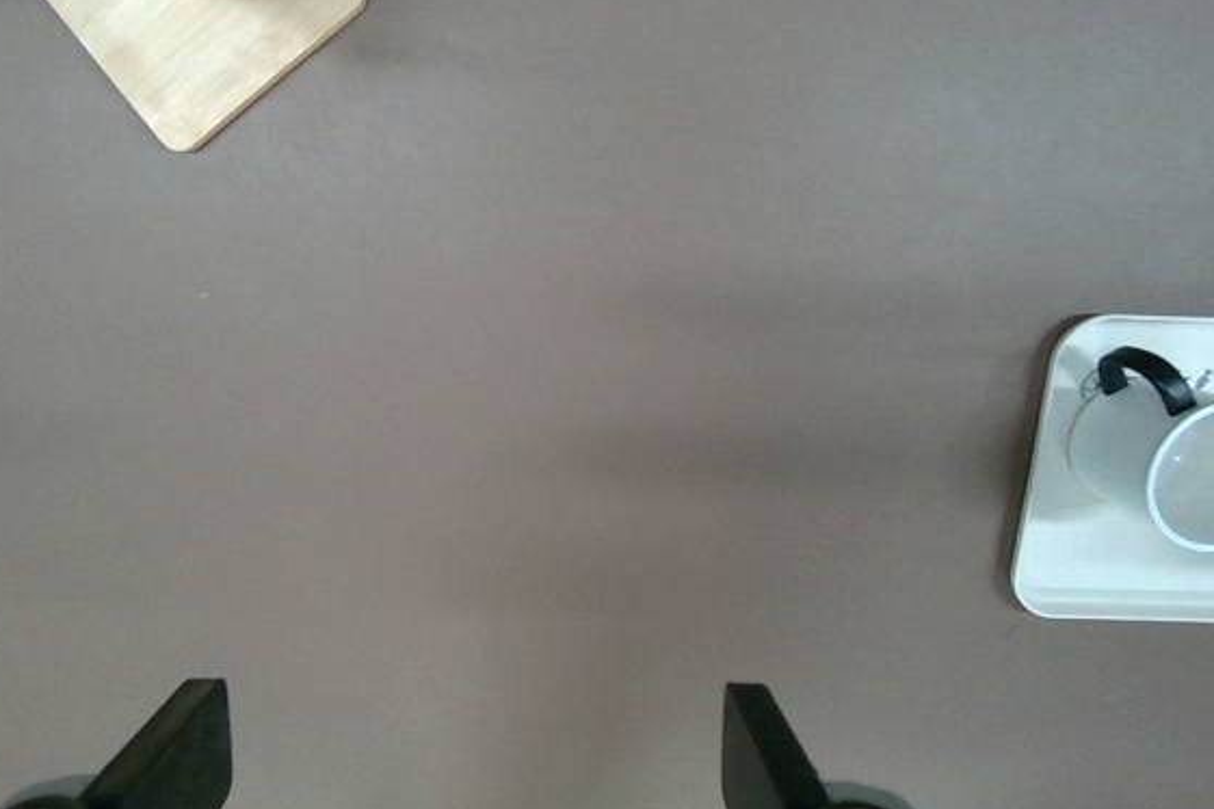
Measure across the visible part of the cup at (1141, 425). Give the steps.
Actual span ≈ 10.0 cm
Opposite edges: (1141, 349), (1141, 513)
Apparent span = 513 − 349 = 164 px
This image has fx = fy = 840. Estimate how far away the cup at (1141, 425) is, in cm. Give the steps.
Depth = focal length × actual span / apparent span = 840 × 10.0 / 164 = 51.2 cm
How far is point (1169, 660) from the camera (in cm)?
62.1
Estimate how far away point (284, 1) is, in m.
0.50
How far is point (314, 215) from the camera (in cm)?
54.0
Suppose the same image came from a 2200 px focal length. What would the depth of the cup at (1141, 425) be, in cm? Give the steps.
Depth = focal length × actual span / apparent span = 2200 × 10.0 / 164 = 134.1 cm
